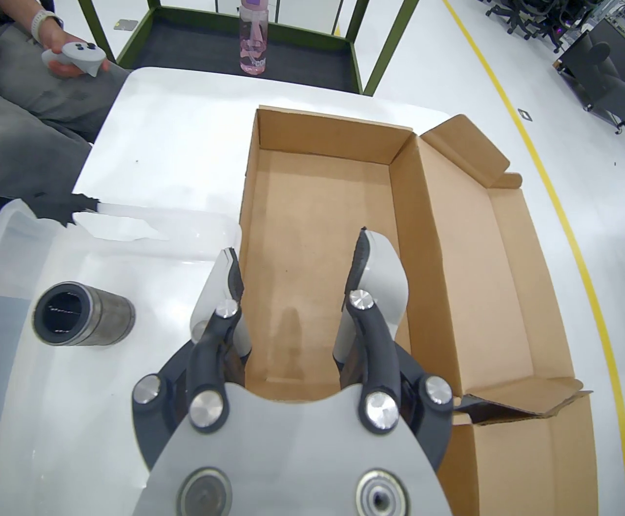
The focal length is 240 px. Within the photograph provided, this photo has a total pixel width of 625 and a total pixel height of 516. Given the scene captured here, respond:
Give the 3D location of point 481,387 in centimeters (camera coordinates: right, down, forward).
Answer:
(17.3, 13.5, 21.4)

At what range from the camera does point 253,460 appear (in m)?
0.049

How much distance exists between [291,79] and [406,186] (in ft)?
1.970

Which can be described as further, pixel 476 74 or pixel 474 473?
pixel 476 74

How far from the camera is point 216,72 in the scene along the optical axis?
656 millimetres

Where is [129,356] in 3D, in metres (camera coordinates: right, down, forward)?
(-0.181, 0.112, 0.235)

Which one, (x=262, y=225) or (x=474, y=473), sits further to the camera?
(x=262, y=225)

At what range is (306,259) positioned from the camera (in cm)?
29.5

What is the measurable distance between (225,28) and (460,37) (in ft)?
8.372

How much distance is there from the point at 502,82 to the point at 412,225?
261.0cm

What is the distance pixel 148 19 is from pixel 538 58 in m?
3.940

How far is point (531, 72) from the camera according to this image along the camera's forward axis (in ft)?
6.924

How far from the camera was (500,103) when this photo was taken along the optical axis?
5.497ft

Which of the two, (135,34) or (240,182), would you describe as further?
(135,34)

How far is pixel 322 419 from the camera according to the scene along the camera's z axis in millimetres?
56

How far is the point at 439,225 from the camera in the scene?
0.262 meters

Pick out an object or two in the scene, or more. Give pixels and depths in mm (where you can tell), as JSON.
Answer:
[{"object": "metal cylinder bearing", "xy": [82, 316], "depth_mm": 180}, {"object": "pink bottle", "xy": [254, 38], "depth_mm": 607}, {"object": "clear plastic bin", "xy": [146, 230]}]

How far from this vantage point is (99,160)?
0.309 m
